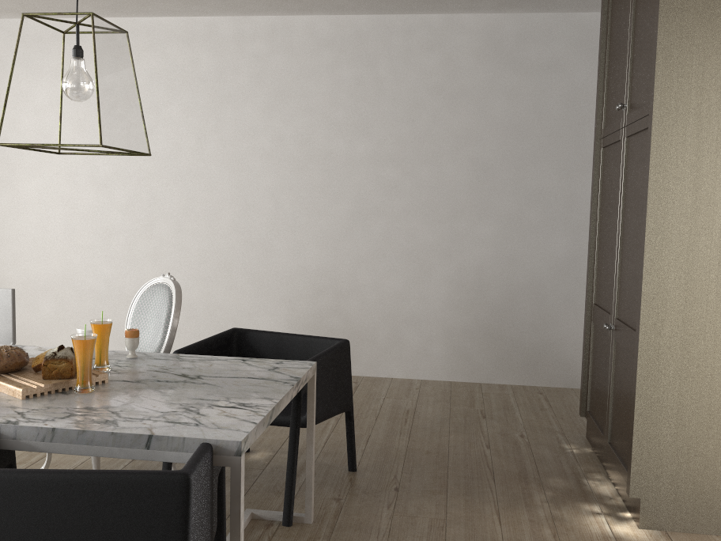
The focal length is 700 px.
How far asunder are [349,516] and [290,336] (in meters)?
0.77

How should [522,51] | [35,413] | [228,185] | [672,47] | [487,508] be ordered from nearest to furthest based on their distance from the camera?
[35,413] → [672,47] → [487,508] → [522,51] → [228,185]

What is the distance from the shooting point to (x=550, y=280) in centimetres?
451

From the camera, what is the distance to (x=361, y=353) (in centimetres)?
472

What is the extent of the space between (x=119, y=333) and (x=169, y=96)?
1.68 metres

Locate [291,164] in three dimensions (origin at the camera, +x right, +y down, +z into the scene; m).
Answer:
(-0.46, -0.70, 4.68)

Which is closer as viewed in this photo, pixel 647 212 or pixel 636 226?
pixel 647 212

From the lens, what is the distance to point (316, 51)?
460 centimetres

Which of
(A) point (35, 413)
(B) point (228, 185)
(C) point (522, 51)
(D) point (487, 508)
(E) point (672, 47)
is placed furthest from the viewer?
(B) point (228, 185)

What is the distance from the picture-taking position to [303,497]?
8.94ft

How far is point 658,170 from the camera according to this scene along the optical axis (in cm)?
241

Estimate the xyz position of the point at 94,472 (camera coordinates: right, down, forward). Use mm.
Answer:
(-524, 398, 1380)

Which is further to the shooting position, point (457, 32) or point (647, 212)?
point (457, 32)

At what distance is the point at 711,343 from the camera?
95.8 inches

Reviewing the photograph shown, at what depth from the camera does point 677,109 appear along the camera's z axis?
2.39m

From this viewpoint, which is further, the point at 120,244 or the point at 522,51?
the point at 120,244

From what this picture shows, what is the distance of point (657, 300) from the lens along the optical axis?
2447 mm

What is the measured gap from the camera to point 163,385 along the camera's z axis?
2087 millimetres

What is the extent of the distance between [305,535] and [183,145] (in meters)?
3.12

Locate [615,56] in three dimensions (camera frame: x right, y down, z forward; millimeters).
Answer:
(1150, -964, 3160)

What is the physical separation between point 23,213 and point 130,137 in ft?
11.2

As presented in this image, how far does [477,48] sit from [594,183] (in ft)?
4.89

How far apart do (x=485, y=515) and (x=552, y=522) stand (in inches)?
9.4
